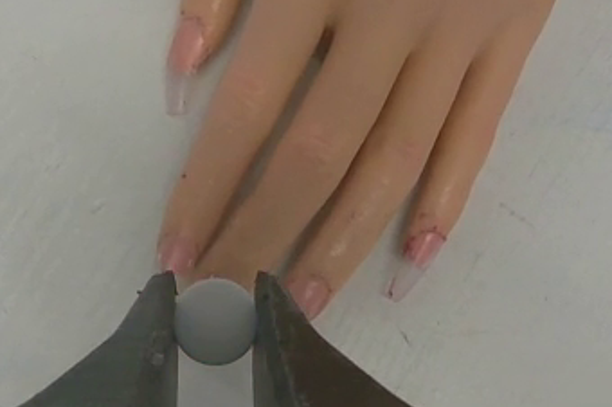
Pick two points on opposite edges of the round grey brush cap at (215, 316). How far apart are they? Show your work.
Actual span ≈ 1.5 cm
Opposite edges: (215, 280), (215, 364)
Apparent span = 364 - 280 = 84 px
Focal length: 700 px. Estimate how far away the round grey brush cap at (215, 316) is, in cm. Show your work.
Depth = focal length · actual span / apparent span = 700 · 1.5 / 84 = 12.5 cm
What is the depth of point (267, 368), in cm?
9.7
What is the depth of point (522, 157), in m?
0.184
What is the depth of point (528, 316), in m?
0.178
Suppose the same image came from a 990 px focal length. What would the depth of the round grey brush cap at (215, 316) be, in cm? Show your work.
Depth = focal length · actual span / apparent span = 990 · 1.5 / 84 = 17.7 cm
